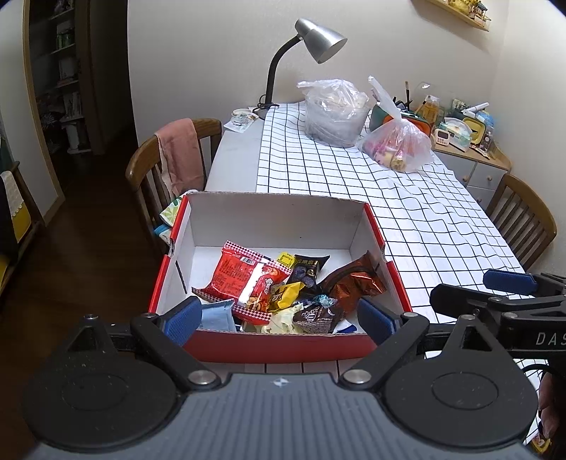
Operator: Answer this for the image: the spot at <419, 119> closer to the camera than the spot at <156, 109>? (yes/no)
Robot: yes
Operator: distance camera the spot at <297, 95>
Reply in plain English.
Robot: The depth of the spot at <297, 95> is 103.2 centimeters.
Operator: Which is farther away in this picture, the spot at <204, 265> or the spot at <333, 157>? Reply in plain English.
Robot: Of the spot at <204, 265> and the spot at <333, 157>, the one farther from the camera is the spot at <333, 157>.
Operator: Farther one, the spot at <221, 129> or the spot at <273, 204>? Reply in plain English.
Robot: Of the spot at <221, 129> and the spot at <273, 204>, the one with the larger depth is the spot at <221, 129>.
